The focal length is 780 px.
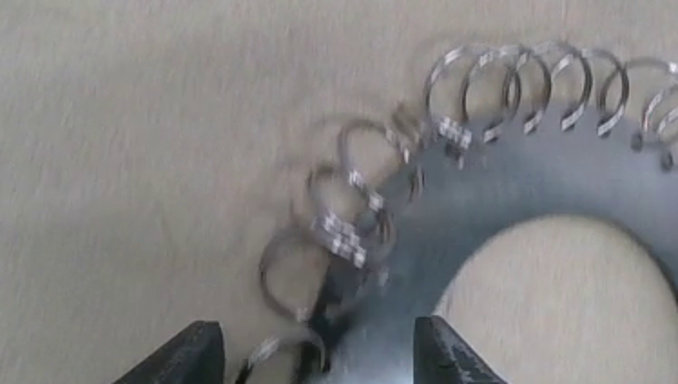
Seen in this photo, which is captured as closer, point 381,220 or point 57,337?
point 57,337

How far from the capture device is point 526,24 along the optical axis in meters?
0.189

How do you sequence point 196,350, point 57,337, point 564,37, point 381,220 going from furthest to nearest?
point 564,37
point 381,220
point 57,337
point 196,350

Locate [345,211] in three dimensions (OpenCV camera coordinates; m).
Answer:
(0.001, 0.004, 0.167)

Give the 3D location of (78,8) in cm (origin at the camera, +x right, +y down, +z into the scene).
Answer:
(-4.8, -3.4, 14.7)

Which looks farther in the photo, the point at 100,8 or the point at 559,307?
the point at 559,307

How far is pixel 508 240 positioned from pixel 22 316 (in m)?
0.107

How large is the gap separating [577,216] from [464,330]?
4.3 cm

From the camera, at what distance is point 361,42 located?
170mm

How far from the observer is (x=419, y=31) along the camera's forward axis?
17.7 centimetres

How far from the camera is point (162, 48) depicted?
153mm

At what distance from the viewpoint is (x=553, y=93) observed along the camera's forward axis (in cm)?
19.1

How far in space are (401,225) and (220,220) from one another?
1.60 inches

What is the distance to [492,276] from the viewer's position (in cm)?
18.2

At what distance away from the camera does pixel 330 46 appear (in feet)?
0.549

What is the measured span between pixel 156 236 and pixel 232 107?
0.098ft

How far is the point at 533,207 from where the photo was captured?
0.187 meters

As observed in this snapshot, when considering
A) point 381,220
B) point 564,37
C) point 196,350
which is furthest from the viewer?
point 564,37

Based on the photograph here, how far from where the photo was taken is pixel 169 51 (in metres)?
0.153

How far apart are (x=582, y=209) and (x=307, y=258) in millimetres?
75

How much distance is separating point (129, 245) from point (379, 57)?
67 mm

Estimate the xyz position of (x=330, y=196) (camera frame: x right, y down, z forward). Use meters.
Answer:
(-0.002, 0.001, 0.166)

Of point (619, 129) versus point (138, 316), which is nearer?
point (138, 316)
